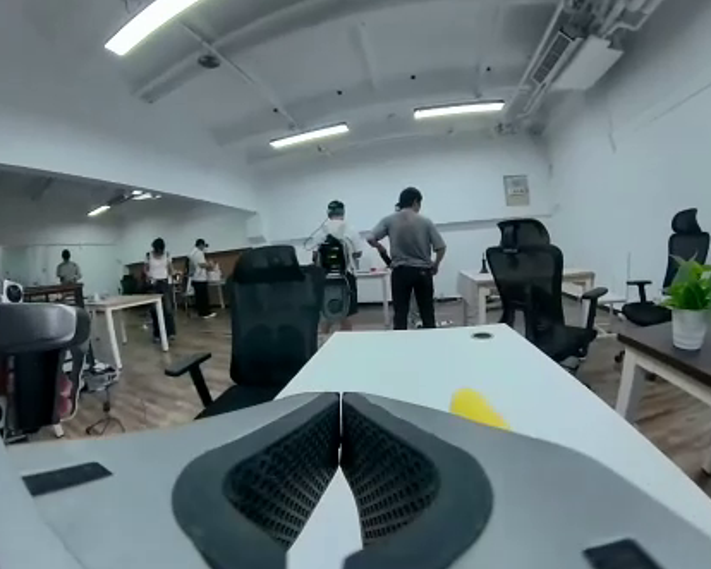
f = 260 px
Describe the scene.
A gripper with dark, textured fingers points across a white table in a white-walled office with a wooden floor. Black office chairs and other desks stand around the room, and a potted plant sits on a table at the right. Several people are standing in the background.

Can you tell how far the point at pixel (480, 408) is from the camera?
1.1 feet.

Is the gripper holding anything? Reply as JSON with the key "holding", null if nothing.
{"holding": null}

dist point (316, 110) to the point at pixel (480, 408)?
14.2 feet.

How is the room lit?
By bright ceiling strip lights

